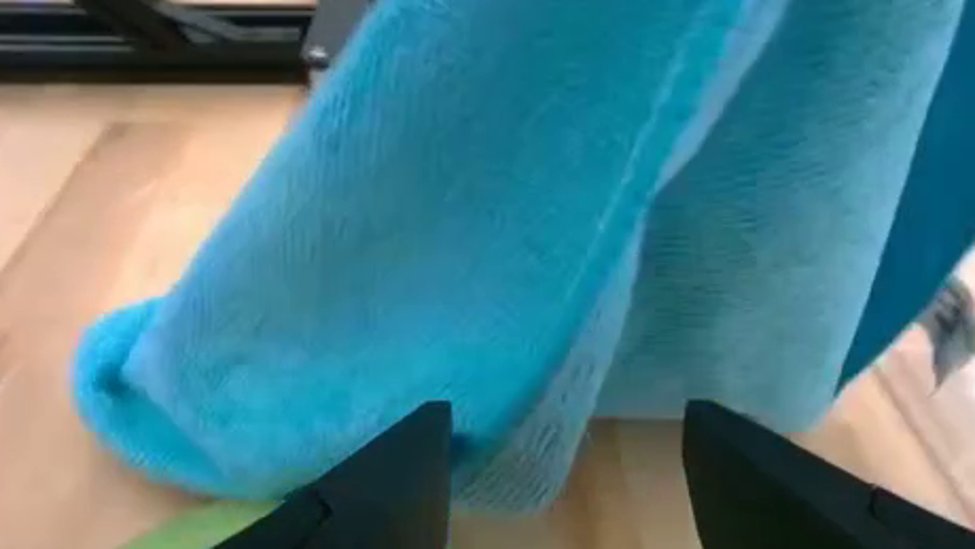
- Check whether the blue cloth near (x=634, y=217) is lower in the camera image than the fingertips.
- no
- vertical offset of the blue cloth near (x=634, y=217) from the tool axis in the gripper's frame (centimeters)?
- up: 3.0 cm
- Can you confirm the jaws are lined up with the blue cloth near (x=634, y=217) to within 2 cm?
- no
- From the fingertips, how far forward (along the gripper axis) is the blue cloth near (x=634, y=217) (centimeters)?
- 1.7 cm
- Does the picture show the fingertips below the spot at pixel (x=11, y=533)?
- no
